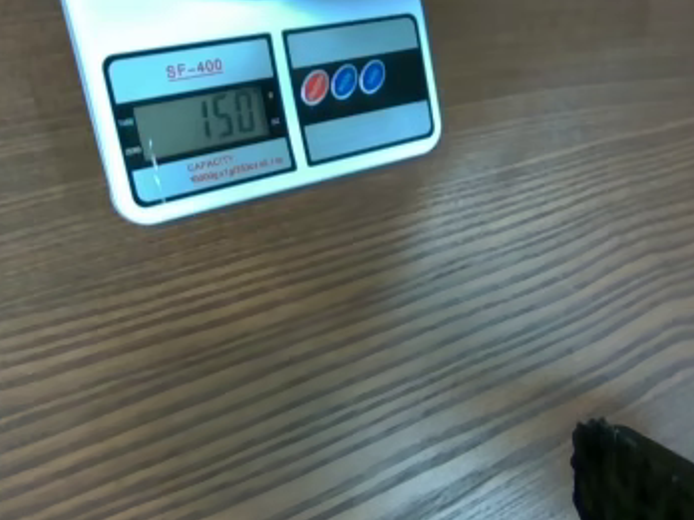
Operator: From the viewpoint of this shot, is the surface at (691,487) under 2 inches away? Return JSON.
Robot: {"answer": false}
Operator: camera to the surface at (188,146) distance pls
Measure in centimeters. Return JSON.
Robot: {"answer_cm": 23.7}
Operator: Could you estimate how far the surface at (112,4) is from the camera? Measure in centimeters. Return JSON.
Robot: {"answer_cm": 21.8}
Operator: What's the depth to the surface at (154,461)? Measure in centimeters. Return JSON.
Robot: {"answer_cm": 24.6}
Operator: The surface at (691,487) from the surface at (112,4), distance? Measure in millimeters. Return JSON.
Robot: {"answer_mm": 219}
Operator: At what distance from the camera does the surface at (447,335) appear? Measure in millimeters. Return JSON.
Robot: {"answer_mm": 315}
